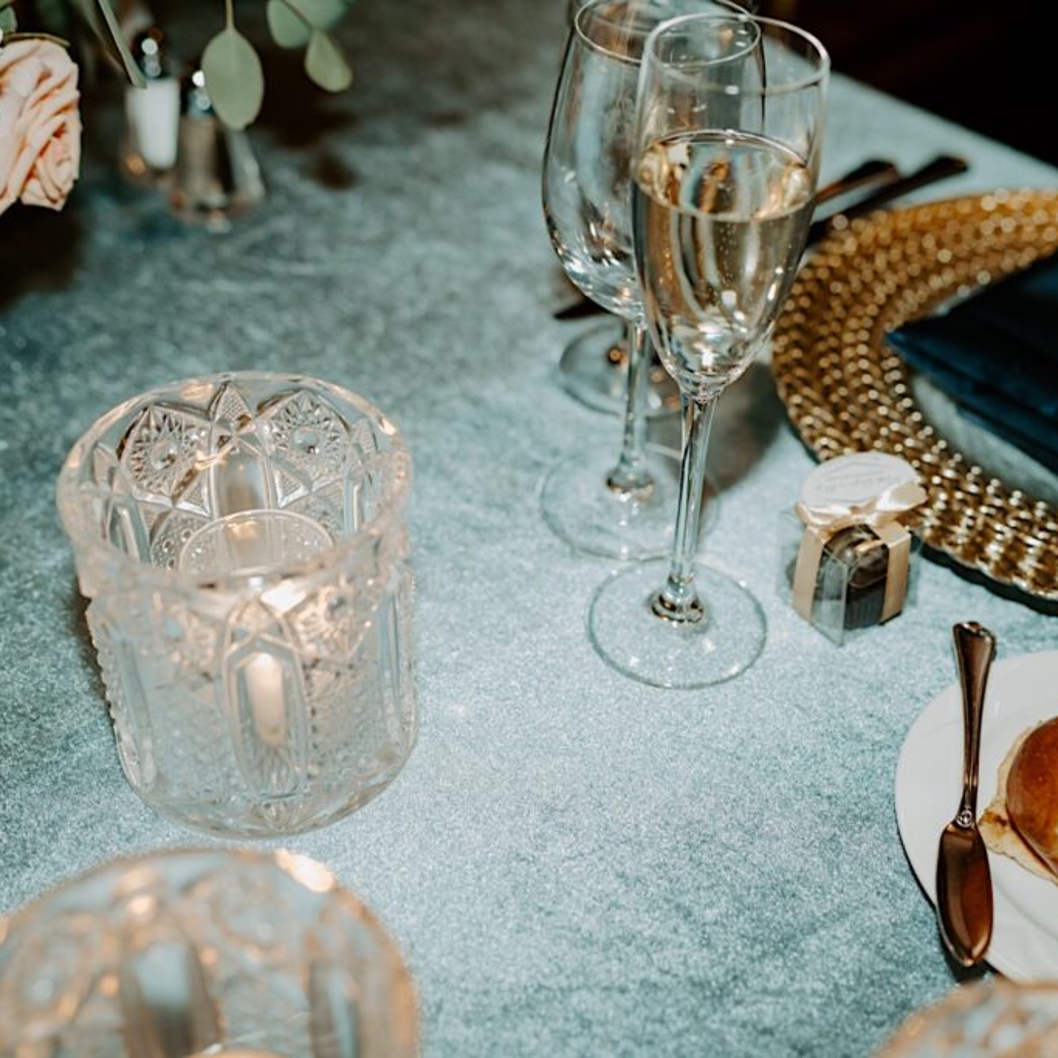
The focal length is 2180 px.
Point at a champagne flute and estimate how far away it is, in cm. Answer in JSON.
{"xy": [713, 299], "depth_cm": 69.3}
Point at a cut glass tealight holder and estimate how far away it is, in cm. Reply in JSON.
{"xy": [248, 597], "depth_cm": 63.7}
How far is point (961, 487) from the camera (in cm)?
83.2
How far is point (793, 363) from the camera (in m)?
0.888
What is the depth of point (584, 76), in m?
0.740
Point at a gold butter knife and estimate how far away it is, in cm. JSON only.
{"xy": [962, 829], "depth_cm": 68.4}
